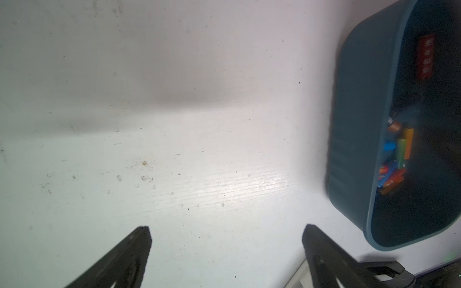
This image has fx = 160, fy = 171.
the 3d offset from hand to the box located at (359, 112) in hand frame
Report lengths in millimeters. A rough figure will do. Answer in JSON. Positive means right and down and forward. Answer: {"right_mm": 128, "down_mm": -41, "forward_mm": 91}
